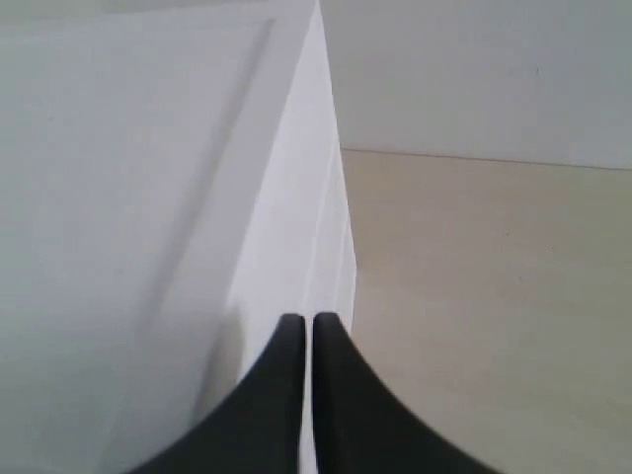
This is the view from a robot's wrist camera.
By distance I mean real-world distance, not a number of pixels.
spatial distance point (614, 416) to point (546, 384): 4.1 cm
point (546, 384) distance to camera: 32.6 cm
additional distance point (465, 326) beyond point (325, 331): 26.0 cm
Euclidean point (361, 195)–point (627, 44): 24.3 cm
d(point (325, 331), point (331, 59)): 37.5 cm
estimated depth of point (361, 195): 48.1 cm
